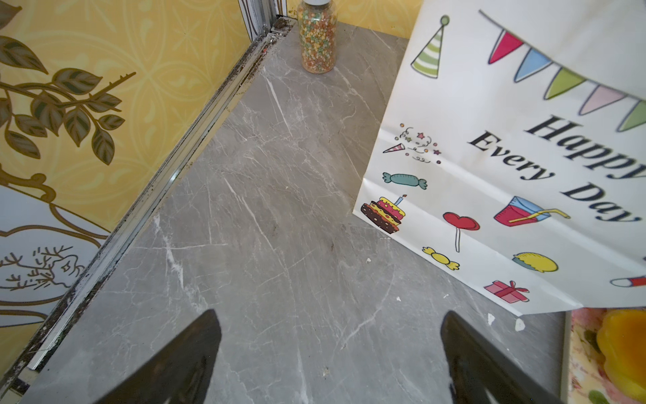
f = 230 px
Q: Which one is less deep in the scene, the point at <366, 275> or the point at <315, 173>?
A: The point at <366, 275> is nearer.
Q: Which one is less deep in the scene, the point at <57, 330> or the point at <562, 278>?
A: The point at <562, 278> is nearer.
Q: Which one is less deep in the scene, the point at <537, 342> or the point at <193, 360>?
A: The point at <193, 360> is nearer.
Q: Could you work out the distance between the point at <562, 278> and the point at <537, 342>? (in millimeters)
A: 114 millimeters
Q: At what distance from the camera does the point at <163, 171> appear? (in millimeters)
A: Close to 368 millimeters.
